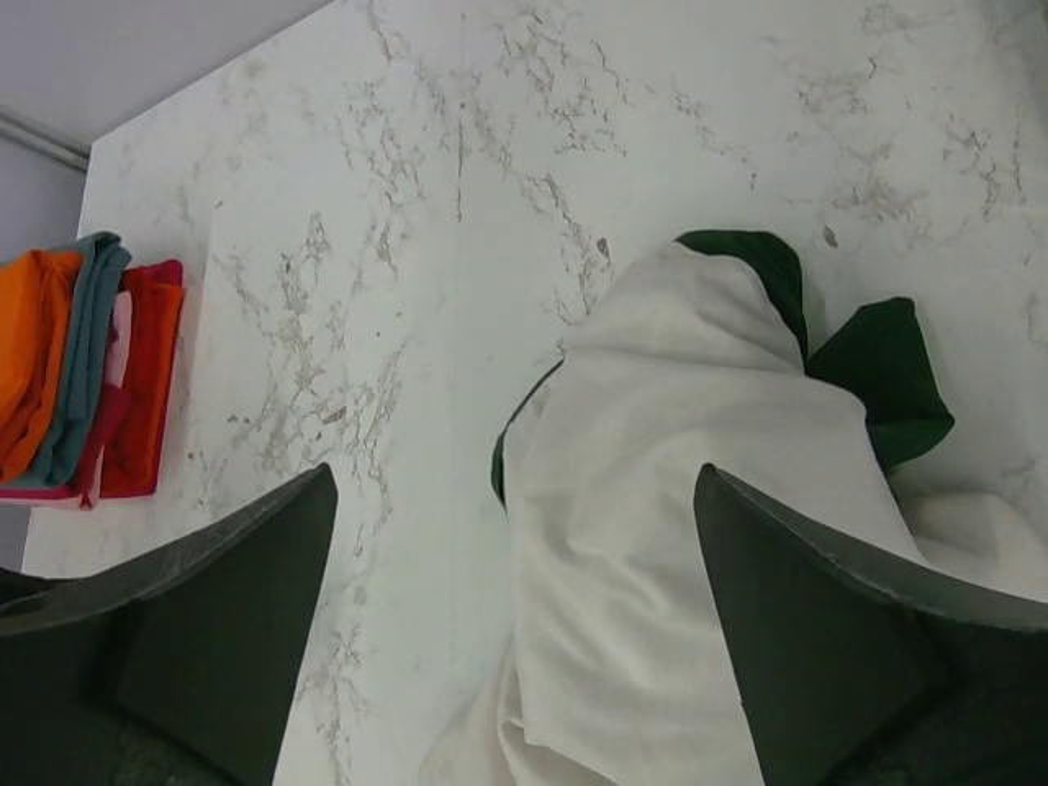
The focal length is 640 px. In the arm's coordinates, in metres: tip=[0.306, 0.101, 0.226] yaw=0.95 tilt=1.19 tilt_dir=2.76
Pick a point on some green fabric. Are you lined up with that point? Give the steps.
Green fabric: pixel (875, 359)
Going straight down, the gripper lands at: (677, 516)
Error right in the picture ≈ 0.075 m
Error up in the picture ≈ 0.070 m
Picture right, in the arm's axes = (cos(yaw), sin(yaw)) = (cos(0.95), sin(0.95)) = (0.582, 0.813)
Picture up, in the arm's axes = (-sin(yaw), cos(yaw)) = (-0.813, 0.582)
Move = error right × picture right + error up × picture up = 0.075 × (0.582, 0.813) + 0.070 × (-0.813, 0.582) = (-0.013, 0.102) m
Goal = tip + move = (0.306, 0.101) + (-0.013, 0.102) = (0.293, 0.203) m
Distance to move = √((-0.013)² + 0.102²) = 0.103 m
Lined up (within 0.02 m)? 0.103 ≥ 0.02, so no
